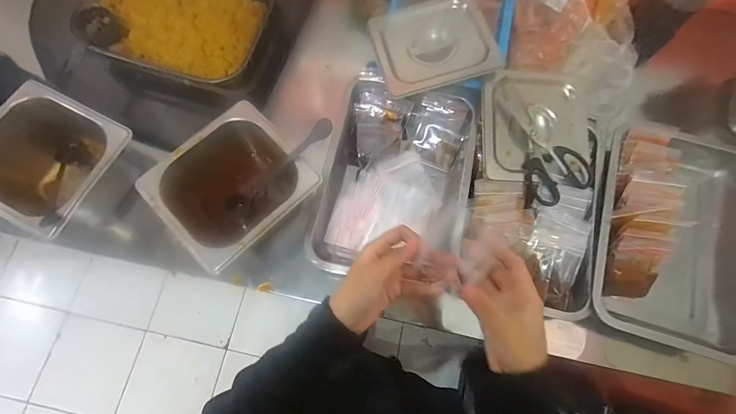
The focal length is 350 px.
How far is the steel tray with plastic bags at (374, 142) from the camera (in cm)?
52.2
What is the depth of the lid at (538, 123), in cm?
51.5
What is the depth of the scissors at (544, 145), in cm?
50.9
